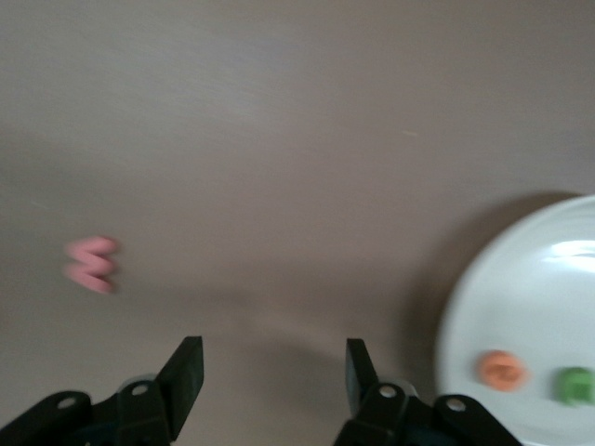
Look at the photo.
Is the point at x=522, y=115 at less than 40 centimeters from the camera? yes
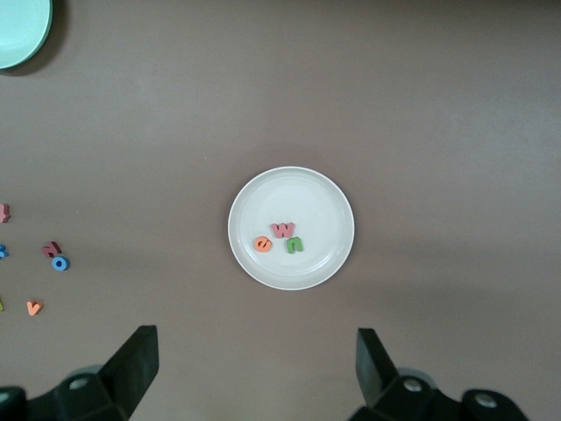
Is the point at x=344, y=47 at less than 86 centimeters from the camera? yes
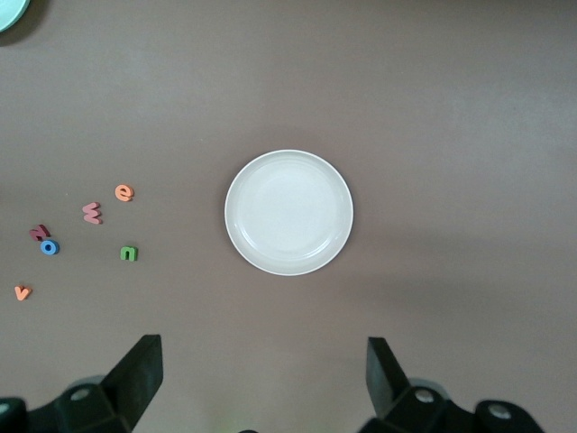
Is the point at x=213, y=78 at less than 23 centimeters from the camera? no
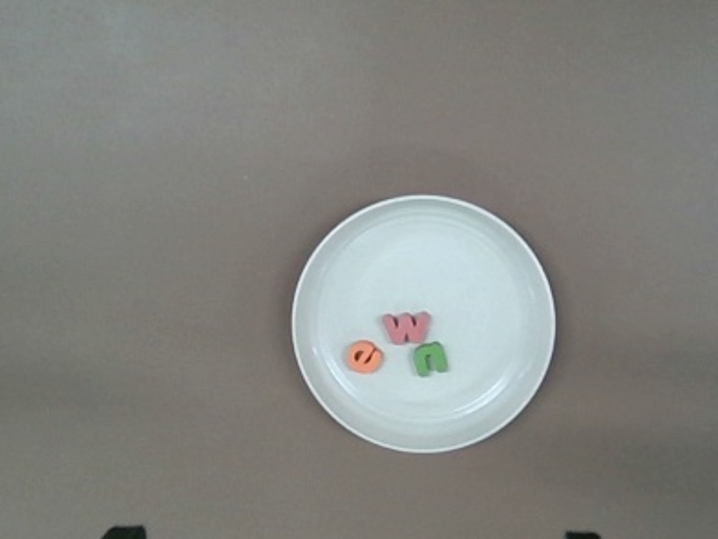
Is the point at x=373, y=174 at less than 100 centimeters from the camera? yes
